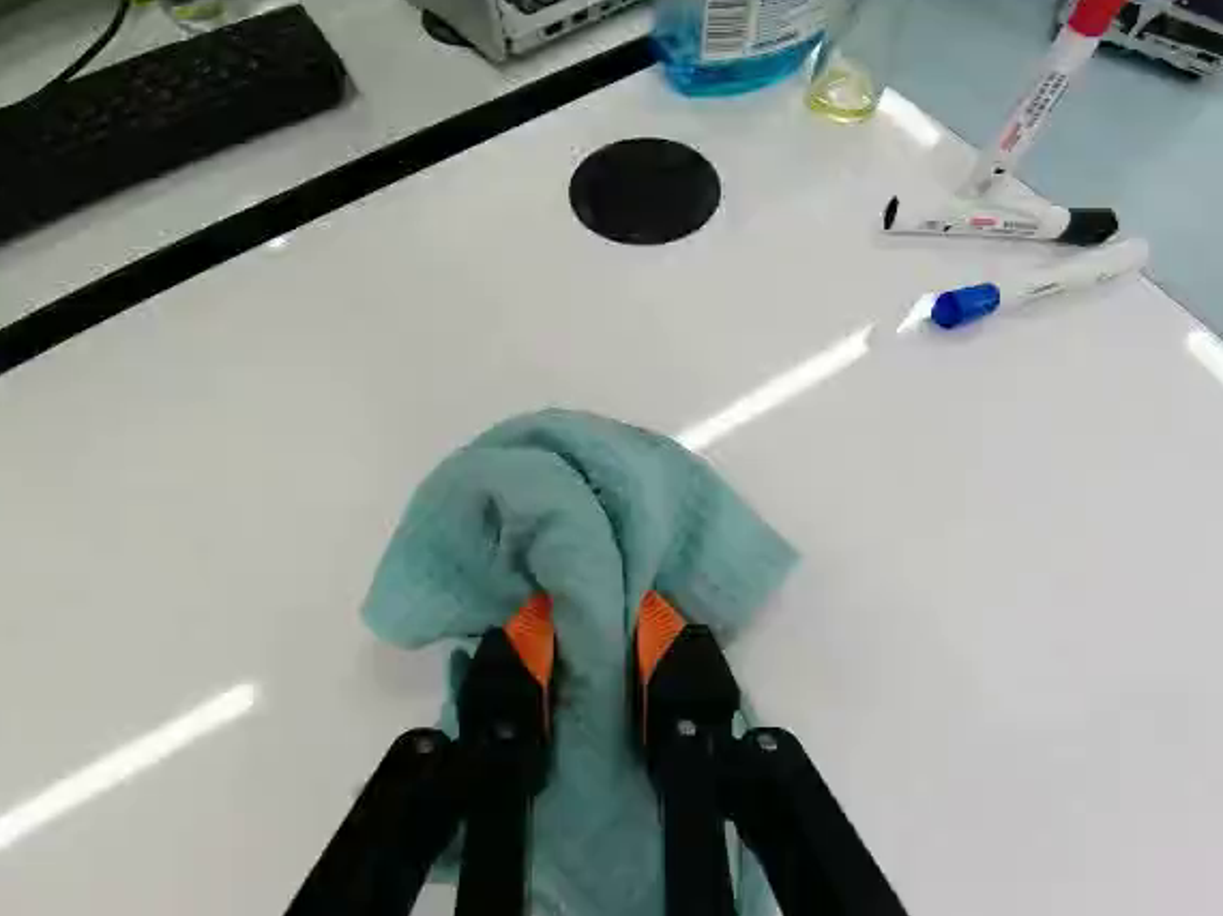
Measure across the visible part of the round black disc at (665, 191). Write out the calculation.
Real size ≈ 9.0 cm
Edges: (569, 191), (719, 191)
Apparent size = 719 − 569 = 150 px
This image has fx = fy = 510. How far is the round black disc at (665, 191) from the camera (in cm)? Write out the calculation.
Distance from the camera = focal length × real size / apparent size = 510 × 9.0 / 150 = 30.6 cm
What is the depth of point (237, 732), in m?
0.207
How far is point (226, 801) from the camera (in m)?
0.198
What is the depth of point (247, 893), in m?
0.187
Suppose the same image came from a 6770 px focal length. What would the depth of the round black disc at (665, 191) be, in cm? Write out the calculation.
Distance from the camera = focal length × real size / apparent size = 6770 × 9.0 / 150 = 406.2 cm
